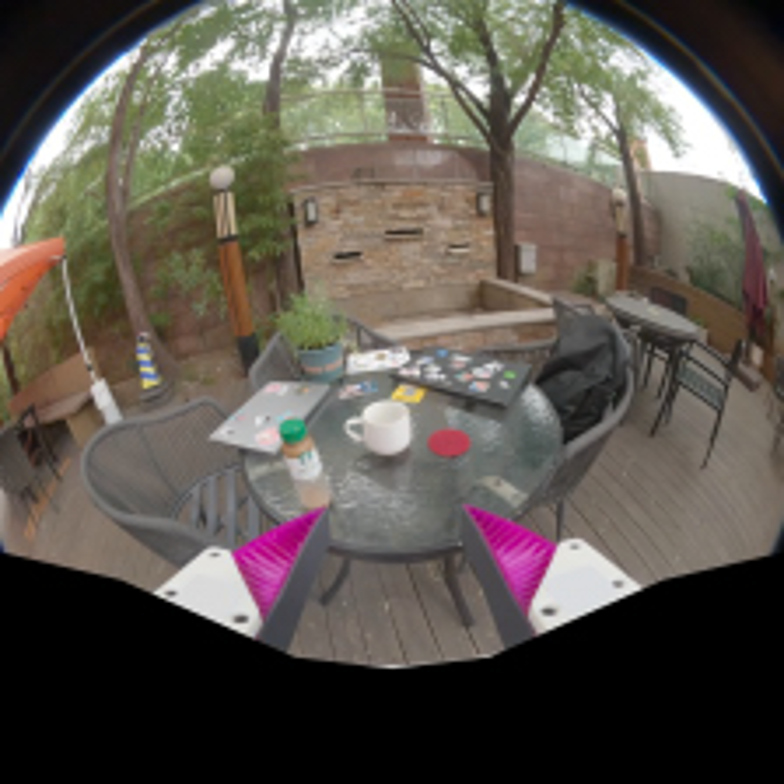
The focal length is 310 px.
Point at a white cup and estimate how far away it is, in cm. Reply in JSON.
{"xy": [383, 435], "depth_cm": 60.4}
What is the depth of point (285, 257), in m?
3.195
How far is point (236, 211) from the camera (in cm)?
232.8
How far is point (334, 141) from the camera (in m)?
2.743
